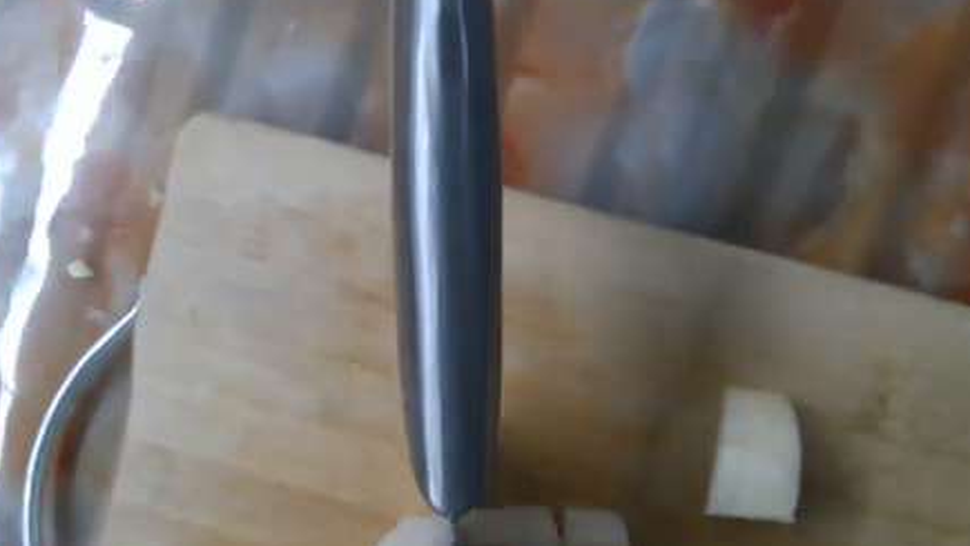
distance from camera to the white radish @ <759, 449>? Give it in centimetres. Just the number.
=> 24.8
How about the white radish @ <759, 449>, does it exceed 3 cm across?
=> nope
